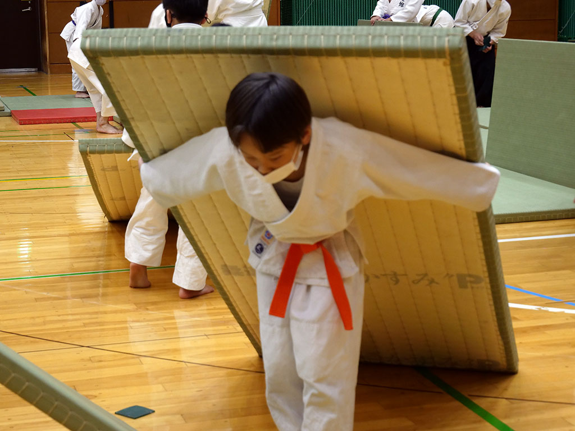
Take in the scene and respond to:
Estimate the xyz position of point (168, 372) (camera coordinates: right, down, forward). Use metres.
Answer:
(-0.32, 0.42, 1.93)

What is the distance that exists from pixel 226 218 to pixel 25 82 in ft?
31.9

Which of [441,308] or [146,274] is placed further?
[146,274]

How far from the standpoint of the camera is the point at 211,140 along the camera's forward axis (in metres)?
1.36

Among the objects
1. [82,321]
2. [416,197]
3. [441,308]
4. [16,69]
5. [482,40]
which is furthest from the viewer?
[16,69]

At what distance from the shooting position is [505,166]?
430 cm

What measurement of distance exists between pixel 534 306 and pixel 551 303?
63 mm

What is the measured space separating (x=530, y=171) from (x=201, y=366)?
9.07 feet

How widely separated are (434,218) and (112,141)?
2048 mm

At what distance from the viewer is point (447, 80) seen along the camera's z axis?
3.90ft

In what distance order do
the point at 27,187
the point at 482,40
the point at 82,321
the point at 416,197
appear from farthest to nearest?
the point at 482,40
the point at 27,187
the point at 82,321
the point at 416,197

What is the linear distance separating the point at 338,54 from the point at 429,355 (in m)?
0.96

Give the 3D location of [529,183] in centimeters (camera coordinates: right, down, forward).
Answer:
(131, -18, 396)

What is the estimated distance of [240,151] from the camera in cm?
126

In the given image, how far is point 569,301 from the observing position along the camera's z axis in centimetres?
241

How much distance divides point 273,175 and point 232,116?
13 centimetres

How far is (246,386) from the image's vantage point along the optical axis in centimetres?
185

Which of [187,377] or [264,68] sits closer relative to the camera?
[264,68]

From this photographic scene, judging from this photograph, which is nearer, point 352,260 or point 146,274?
point 352,260

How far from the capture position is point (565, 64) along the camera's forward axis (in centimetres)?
381

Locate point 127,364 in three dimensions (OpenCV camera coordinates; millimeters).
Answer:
(-435, 406, 1989)

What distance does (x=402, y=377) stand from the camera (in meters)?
1.88

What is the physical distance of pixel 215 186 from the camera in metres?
1.37
